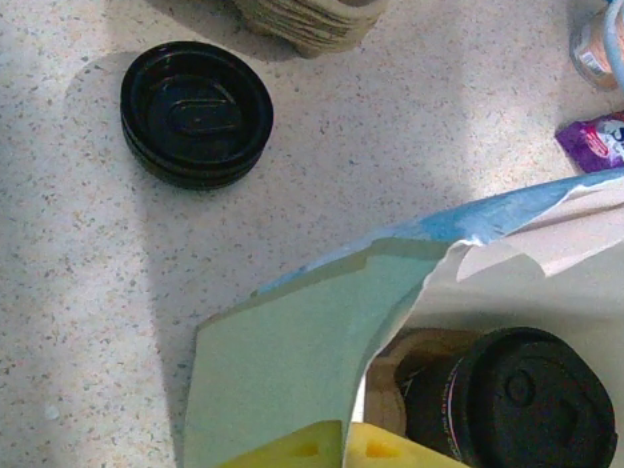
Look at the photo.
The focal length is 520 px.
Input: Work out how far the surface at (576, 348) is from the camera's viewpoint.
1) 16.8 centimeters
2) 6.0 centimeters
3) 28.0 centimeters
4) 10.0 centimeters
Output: 3) 28.0 centimeters
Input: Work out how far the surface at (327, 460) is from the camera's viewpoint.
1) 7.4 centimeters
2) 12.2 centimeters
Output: 1) 7.4 centimeters
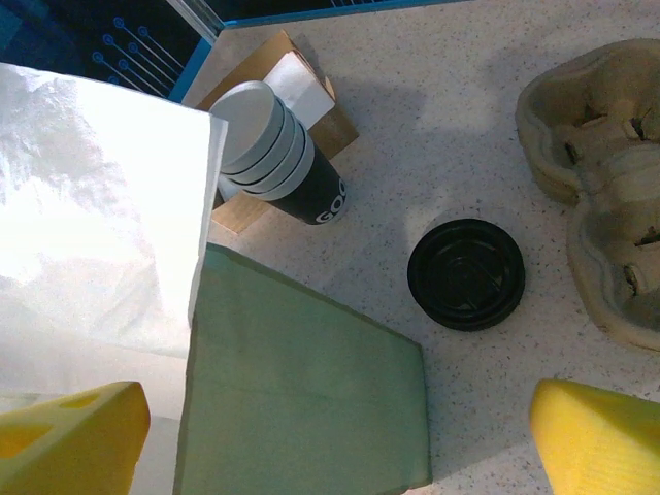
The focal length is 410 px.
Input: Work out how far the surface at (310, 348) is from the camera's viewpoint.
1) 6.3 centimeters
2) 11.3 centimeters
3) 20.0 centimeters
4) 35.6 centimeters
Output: 3) 20.0 centimeters
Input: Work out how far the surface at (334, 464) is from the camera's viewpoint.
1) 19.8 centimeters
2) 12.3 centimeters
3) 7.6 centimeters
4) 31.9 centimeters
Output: 1) 19.8 centimeters
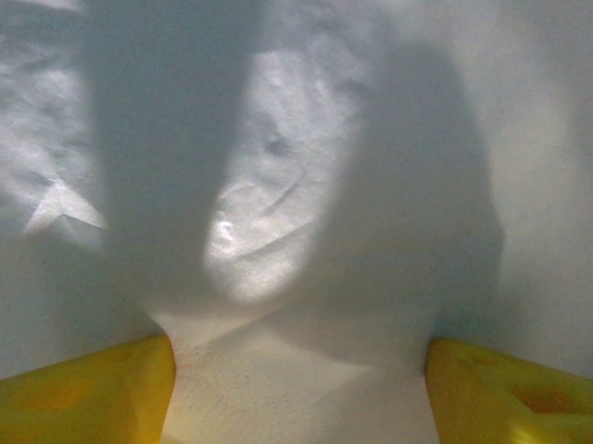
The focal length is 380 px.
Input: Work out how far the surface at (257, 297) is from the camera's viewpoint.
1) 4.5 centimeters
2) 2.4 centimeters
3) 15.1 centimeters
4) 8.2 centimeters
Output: 4) 8.2 centimeters
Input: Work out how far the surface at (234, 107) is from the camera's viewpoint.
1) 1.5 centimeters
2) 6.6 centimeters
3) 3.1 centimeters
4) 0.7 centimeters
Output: 2) 6.6 centimeters
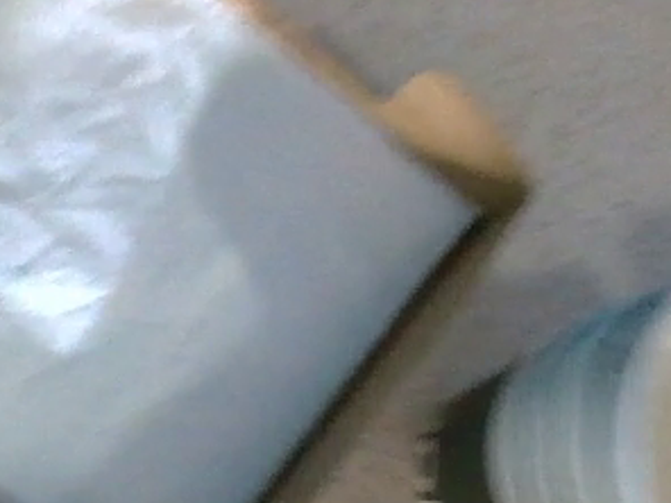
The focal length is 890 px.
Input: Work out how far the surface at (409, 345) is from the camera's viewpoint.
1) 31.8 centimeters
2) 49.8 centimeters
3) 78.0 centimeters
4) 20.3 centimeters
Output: 1) 31.8 centimeters
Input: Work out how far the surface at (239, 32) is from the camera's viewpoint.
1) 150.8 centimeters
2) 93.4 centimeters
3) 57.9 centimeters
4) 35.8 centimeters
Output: 4) 35.8 centimeters
